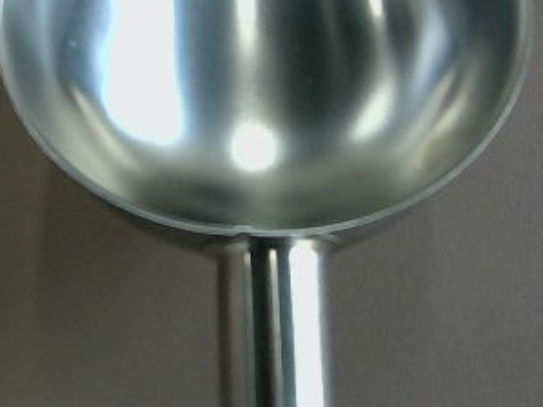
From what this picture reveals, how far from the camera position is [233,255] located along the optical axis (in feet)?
0.414

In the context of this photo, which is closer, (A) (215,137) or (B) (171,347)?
(A) (215,137)

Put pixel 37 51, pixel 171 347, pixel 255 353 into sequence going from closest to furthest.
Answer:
pixel 255 353, pixel 37 51, pixel 171 347

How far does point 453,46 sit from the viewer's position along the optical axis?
174 millimetres

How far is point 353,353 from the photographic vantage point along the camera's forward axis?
0.209 meters

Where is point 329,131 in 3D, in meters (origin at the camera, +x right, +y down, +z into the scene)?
(0.011, -0.014, 0.166)

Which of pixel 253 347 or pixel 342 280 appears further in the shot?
pixel 342 280

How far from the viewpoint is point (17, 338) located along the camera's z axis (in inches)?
8.22

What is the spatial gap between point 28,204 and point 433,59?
107 millimetres

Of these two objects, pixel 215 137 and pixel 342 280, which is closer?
pixel 215 137

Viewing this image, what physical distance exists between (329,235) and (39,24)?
0.068m

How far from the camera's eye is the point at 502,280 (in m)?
0.211

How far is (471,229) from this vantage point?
21.1 centimetres

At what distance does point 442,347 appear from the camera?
209 millimetres

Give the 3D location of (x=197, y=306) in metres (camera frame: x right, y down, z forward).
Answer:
(-0.018, 0.025, 0.210)

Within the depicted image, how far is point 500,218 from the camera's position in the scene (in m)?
0.212

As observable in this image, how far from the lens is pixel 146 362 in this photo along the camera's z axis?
0.684 feet

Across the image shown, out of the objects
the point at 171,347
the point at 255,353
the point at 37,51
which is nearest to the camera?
the point at 255,353

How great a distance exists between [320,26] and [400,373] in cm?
8.7

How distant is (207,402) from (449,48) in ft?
0.332

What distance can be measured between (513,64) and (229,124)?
0.060 m

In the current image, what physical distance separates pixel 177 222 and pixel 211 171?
0.025 metres

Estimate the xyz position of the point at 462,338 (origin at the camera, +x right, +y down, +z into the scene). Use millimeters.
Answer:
(45, 32, 210)
